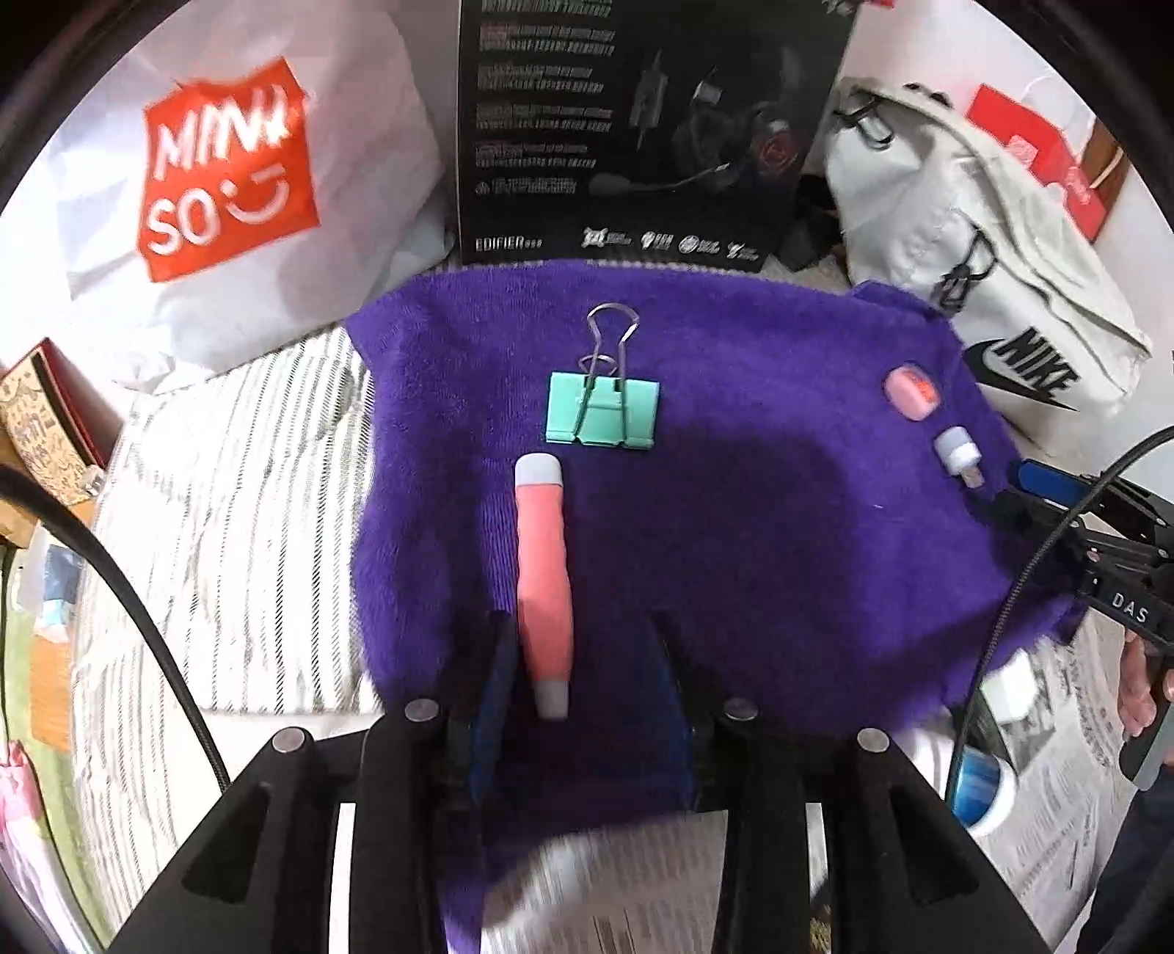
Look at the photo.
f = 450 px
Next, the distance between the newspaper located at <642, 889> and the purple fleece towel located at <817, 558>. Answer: approx. 5.4 in
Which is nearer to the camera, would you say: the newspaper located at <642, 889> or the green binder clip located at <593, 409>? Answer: the newspaper
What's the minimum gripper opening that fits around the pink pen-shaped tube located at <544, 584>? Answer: approx. 0.6 in
